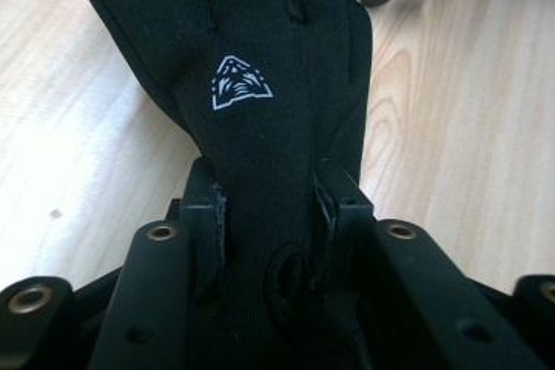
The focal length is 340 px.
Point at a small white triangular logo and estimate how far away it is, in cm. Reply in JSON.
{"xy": [241, 80], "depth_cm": 9.5}
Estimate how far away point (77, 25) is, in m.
0.170
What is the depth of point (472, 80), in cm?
20.3
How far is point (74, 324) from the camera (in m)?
0.063
